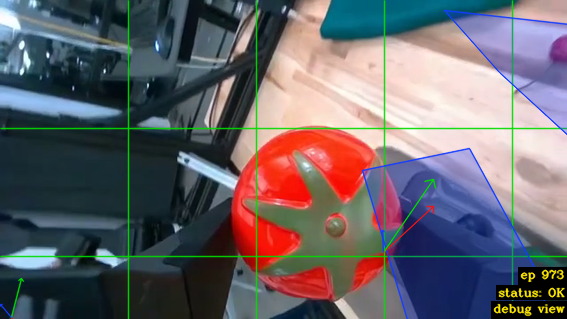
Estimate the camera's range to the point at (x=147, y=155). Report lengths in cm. 52.3
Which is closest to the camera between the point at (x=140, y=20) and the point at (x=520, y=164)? point at (x=520, y=164)
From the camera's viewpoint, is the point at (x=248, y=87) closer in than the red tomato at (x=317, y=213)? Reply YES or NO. NO.
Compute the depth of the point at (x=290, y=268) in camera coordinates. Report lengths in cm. 7.8
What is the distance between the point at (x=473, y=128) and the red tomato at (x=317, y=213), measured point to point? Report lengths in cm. 26.2
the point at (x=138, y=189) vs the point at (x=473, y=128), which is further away point at (x=138, y=189)
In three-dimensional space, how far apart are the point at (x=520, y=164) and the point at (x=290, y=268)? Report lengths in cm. 25.7
